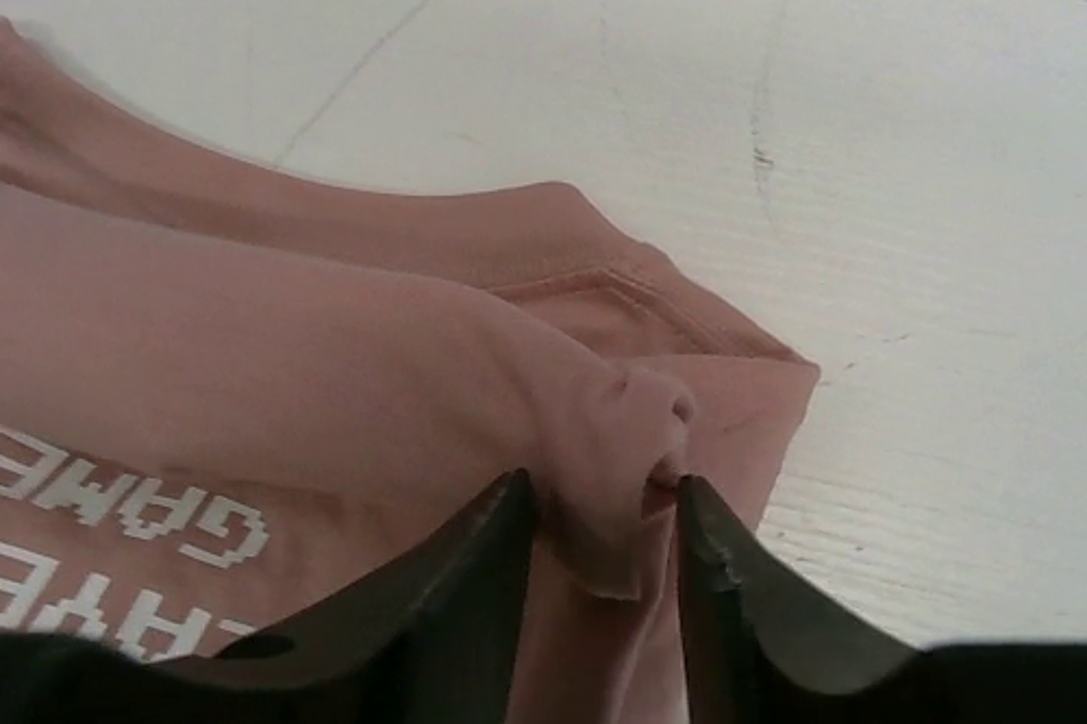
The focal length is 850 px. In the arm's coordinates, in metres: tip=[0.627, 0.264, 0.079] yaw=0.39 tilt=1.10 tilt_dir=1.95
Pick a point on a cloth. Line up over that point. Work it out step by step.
Cloth: pixel (233, 377)
Where the gripper would land: (602, 499)
Error right in the picture ≈ -0.071 m
Error up in the picture ≈ 0.023 m
Picture right, in the arm's axes = (cos(yaw), sin(yaw)) = (cos(0.39), sin(0.39)) = (0.925, 0.380)
Picture up, in the arm's axes = (-sin(yaw), cos(yaw)) = (-0.380, 0.925)
Move = error right × picture right + error up × picture up = -0.071 × (0.925, 0.380) + 0.023 × (-0.380, 0.925) = (-0.074, -0.006) m
New position = tip + move = (0.627, 0.264) + (-0.074, -0.006) = (0.553, 0.258) m
Distance to move = √((-0.074)² + (-0.006)²) = 0.074 m
Lined up already (within 0.02 m)? 0.074 ≥ 0.02, so no
